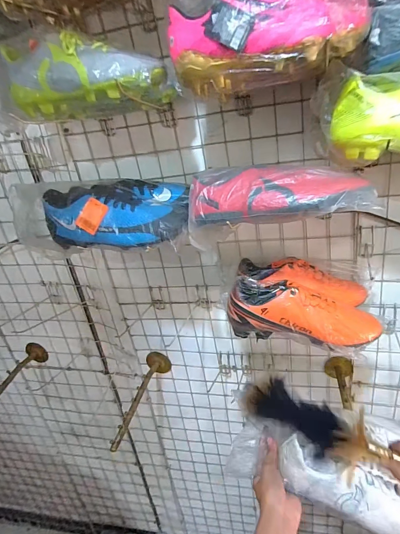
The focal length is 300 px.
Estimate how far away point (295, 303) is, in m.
0.499
